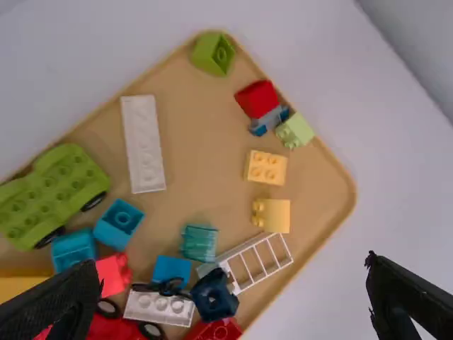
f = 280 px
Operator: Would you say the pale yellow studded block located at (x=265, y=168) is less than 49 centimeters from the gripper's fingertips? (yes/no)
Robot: Yes
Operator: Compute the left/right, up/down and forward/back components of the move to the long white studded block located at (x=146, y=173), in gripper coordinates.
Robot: 8.5 centimeters to the left, 4.8 centimeters down, 17.4 centimeters forward
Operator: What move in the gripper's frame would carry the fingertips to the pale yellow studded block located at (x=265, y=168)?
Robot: 3.4 centimeters to the right, 5.3 centimeters down, 19.6 centimeters forward
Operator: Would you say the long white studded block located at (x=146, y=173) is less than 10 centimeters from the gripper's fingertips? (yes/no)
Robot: No
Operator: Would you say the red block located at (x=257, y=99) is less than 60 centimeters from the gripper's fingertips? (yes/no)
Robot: Yes
